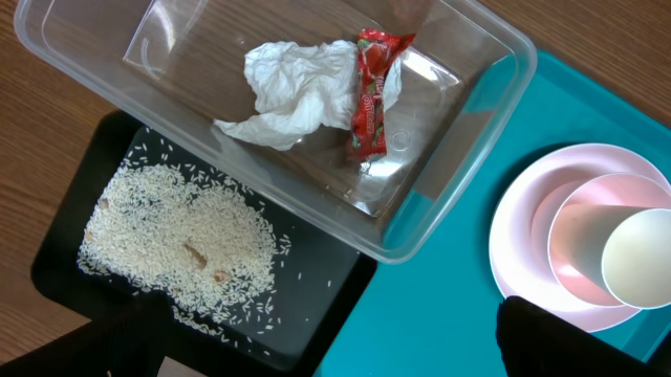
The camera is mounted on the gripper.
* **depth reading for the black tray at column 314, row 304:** 13.7 in
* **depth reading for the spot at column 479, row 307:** 13.8 in
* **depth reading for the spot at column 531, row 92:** 12.8 in
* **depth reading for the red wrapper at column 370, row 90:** 10.5 in
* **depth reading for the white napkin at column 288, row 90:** 11.3 in
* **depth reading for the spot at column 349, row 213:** 12.8 in
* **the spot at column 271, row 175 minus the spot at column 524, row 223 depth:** -1.9 in
